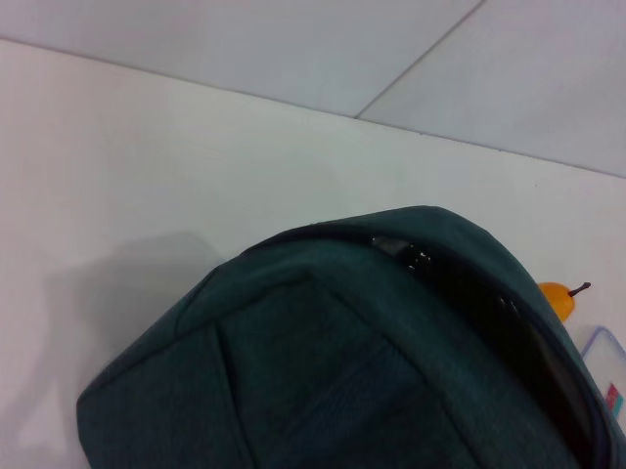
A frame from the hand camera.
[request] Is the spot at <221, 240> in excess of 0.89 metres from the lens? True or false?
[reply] False
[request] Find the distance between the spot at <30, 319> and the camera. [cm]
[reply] 30.6
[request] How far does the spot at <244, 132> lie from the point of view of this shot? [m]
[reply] 0.453
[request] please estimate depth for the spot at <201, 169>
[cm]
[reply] 41.3
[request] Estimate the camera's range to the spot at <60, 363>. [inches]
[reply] 12.0
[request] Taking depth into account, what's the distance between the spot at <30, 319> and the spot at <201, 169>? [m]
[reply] 0.154
